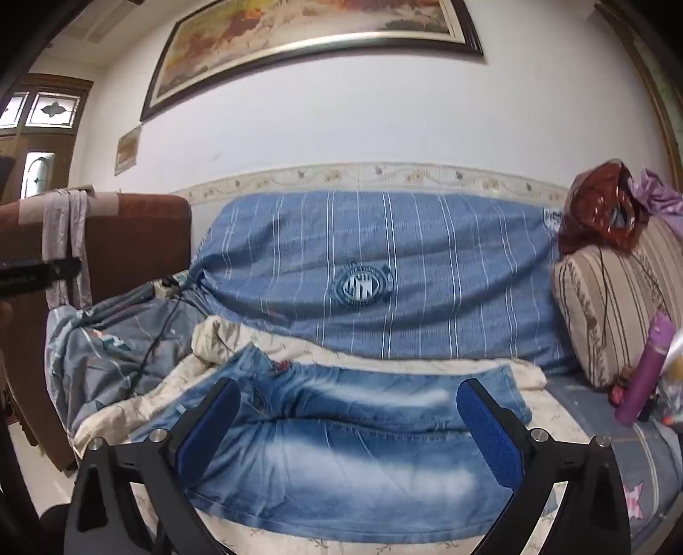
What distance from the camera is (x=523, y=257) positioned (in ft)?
1.828

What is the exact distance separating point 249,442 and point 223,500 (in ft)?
0.341

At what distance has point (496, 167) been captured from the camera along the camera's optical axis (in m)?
0.778

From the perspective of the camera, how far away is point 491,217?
594 millimetres

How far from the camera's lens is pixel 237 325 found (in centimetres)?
61.7

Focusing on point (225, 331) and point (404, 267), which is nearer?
point (225, 331)

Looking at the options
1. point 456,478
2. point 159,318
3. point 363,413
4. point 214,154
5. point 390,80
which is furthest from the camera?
point 214,154

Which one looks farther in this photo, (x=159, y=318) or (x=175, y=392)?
(x=159, y=318)

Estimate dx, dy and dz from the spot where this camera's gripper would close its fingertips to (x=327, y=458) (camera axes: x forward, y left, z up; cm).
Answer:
(17.2, 2.6, -17.2)

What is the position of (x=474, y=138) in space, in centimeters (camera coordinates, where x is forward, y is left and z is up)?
(76.7, -48.6, 61.4)

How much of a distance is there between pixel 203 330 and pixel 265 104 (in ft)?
3.261

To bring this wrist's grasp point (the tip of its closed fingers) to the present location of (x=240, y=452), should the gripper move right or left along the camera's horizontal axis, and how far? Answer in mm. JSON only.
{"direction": "left", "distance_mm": 142}

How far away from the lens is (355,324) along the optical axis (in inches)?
24.23

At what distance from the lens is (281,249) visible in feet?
2.293

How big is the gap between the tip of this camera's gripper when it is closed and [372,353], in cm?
47.5

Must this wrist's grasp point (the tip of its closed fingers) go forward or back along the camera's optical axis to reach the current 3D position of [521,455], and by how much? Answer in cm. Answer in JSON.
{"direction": "back", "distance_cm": 7.4}

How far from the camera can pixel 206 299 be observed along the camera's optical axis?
688mm

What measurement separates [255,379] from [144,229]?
823 mm

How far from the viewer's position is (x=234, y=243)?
693mm

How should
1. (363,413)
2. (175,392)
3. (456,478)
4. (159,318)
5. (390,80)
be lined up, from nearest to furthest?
(456,478) < (363,413) < (175,392) < (159,318) < (390,80)

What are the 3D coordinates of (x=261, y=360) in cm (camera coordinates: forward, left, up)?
(52.3, 17.8, -12.5)

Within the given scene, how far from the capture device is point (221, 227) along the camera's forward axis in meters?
0.733

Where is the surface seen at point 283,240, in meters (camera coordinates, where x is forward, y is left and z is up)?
(0.698, 0.174, 0.167)

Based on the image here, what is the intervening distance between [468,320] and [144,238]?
1.149 m

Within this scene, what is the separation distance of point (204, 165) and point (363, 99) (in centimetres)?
78.1

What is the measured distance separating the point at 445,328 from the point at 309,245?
0.404 metres

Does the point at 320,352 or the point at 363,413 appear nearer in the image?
the point at 363,413
